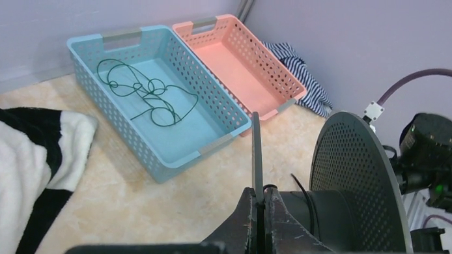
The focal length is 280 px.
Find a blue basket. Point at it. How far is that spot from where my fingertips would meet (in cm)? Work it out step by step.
Where the fingertips would meet: at (262, 193), depth ≈ 14.9 cm
Blue basket: at (169, 148), depth ≈ 54.7 cm
Forward = object depth - fingertip depth = 54.7 - 14.9 = 39.8 cm
Right of the fingertips ≈ -18.2 cm
Down from the fingertips ≈ -3.5 cm
Straight-line distance = √(forward² + right² + down²) = √(39.8² + (-18.2)² + (-3.5)²) = 43.9 cm
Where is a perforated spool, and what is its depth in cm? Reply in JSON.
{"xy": [350, 164], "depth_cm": 17.7}
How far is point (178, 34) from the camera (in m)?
0.634
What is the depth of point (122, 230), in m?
0.439
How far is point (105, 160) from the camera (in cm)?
48.2
